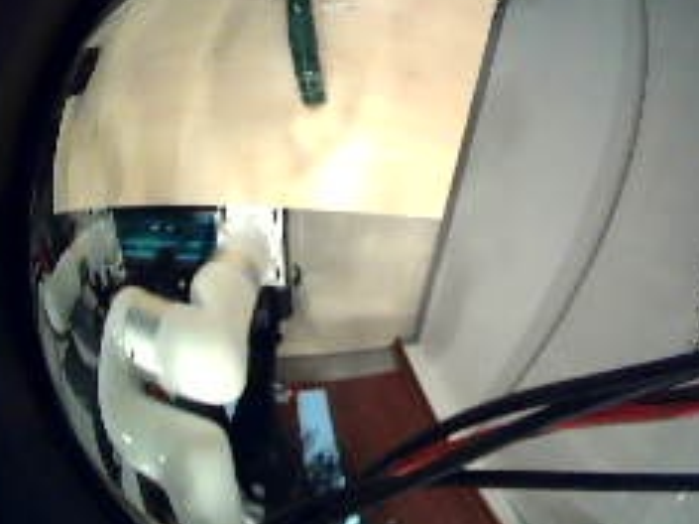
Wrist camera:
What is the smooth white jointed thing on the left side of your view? A robot arm
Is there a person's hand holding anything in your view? No, no person's hand is visible.
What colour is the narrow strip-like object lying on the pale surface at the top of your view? It is dark green.
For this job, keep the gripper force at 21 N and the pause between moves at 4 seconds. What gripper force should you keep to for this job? The gripper force should be kept at 21 N.
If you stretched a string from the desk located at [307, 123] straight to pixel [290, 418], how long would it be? about 1.490 m
